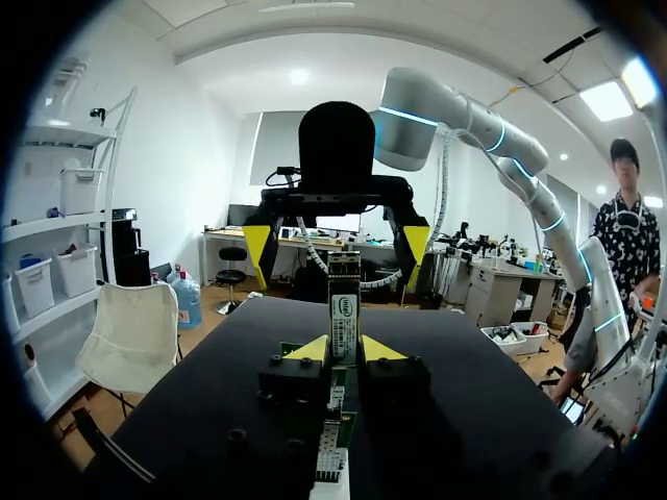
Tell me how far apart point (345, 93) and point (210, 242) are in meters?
2.569

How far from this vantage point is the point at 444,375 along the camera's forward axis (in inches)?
13.43

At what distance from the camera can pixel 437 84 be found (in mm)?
231

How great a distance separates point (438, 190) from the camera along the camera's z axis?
2.831m

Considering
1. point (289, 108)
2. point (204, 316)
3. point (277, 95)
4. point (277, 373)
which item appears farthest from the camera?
point (289, 108)

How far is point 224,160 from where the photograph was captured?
100.48 inches

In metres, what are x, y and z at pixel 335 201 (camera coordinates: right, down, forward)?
(-0.008, -0.047, 0.190)

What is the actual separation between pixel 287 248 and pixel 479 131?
9.215 feet

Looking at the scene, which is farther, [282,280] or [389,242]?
[282,280]

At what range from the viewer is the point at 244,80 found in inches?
68.73

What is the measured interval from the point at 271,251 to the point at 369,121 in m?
0.135

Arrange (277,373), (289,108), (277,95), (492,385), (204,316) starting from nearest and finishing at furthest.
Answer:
(277,373), (492,385), (204,316), (277,95), (289,108)

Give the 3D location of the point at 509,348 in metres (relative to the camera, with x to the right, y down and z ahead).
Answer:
(1.376, 0.779, 1.316)

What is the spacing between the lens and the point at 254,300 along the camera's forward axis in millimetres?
613

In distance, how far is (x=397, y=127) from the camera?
27.7cm

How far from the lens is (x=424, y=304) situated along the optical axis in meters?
2.376

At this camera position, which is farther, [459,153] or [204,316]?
[459,153]

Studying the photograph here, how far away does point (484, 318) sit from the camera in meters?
1.603

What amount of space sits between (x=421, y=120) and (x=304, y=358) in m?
0.327

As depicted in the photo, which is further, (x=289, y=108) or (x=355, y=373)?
(x=289, y=108)

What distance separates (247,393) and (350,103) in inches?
15.35

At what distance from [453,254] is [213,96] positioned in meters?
3.511

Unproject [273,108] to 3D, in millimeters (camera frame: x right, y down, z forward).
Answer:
(-1034, -2155, 2592)
